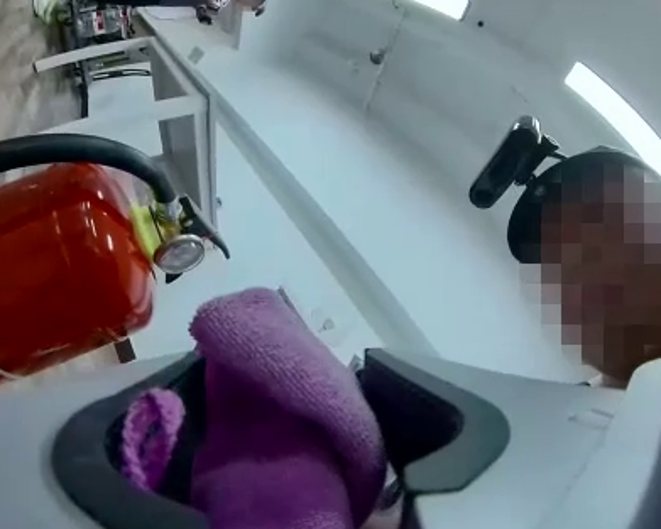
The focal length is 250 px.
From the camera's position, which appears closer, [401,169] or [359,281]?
[359,281]

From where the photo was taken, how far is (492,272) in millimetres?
1884

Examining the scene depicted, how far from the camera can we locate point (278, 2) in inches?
85.87

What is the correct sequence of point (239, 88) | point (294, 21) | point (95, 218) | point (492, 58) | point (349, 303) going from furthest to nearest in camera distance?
1. point (294, 21)
2. point (239, 88)
3. point (492, 58)
4. point (349, 303)
5. point (95, 218)

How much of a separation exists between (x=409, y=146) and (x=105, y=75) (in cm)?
309.1

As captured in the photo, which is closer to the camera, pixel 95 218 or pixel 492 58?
pixel 95 218

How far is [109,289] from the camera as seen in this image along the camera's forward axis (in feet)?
0.354

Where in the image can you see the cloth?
[267, 386]

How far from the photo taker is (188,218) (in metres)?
0.156

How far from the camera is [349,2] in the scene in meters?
2.134

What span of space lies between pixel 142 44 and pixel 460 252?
245.2 centimetres

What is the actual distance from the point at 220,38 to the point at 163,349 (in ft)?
12.761

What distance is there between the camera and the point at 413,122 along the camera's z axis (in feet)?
7.976

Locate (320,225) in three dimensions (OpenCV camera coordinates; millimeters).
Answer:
(-64, -257, 1686)

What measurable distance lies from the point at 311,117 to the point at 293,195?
41.45 inches

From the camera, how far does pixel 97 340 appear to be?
0.379 ft

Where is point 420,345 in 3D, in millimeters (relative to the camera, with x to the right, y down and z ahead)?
(507, 459, 1436)

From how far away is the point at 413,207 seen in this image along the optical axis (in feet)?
6.446
